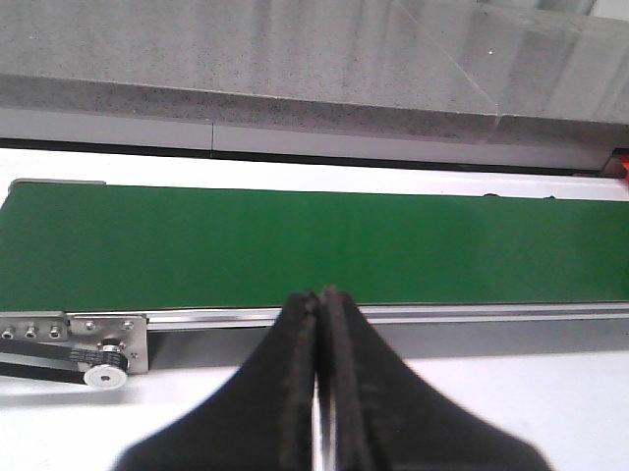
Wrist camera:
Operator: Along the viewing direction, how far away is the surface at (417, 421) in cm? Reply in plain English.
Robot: The estimated depth of the surface at (417, 421) from the camera is 6.4 centimetres.
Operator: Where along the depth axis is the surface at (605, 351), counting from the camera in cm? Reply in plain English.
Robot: From where the picture was taken, the surface at (605, 351) is about 46.6 centimetres away.
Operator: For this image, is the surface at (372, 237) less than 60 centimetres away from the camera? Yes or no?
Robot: yes
